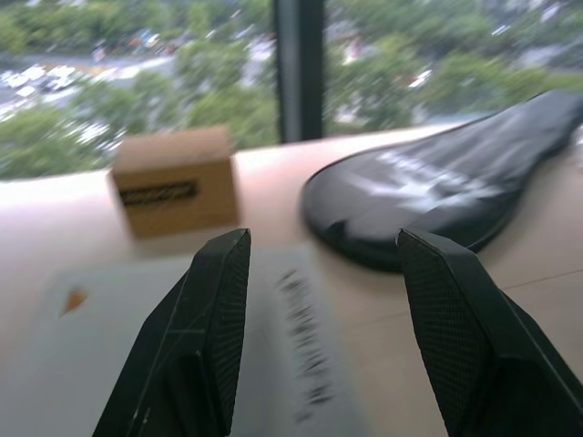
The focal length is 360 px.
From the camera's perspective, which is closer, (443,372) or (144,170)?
(443,372)

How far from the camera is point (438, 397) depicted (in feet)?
0.25

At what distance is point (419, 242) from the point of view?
8.9 centimetres

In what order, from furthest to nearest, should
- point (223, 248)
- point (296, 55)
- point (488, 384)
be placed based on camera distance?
1. point (296, 55)
2. point (223, 248)
3. point (488, 384)

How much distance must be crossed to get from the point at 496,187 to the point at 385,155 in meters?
0.13

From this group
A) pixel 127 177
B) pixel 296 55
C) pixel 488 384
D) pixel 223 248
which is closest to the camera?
pixel 488 384

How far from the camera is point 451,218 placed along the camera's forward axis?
0.33 meters

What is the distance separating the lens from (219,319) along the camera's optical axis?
6.7 centimetres

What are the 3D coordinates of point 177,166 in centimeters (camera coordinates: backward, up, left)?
(-32.6, 4.9, 10.6)

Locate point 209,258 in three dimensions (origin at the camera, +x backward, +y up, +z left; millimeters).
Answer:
(-77, -8, 18)

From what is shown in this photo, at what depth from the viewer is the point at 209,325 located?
62mm

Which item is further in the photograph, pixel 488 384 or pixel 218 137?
pixel 218 137

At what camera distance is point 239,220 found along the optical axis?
371 mm

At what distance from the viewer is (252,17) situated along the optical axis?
883 mm

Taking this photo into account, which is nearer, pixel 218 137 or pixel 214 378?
pixel 214 378

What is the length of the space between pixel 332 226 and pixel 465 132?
0.22 m

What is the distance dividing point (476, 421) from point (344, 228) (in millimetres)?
270

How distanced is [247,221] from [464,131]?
281 mm

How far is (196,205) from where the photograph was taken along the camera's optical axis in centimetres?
35.7

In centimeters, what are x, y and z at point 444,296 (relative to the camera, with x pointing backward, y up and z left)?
(-7.3, -1.6, -3.1)

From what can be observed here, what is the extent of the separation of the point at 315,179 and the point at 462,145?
17.0 cm

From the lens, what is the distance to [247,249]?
100 mm
